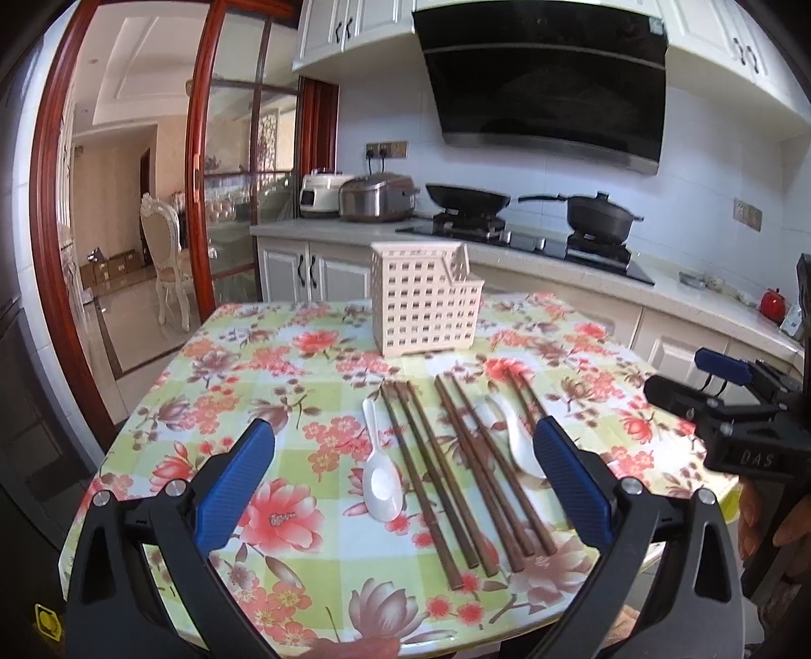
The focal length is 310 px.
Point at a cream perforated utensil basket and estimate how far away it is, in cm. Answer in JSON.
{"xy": [426, 296], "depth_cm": 41.8}
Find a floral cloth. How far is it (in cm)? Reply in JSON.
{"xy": [308, 566], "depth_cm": 17.3}
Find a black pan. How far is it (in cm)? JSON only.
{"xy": [466, 199], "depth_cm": 94.6}
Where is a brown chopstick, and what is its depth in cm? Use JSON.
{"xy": [443, 552], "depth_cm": 19.2}
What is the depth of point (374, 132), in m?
1.423
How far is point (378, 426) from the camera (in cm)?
32.0
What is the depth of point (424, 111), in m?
1.247
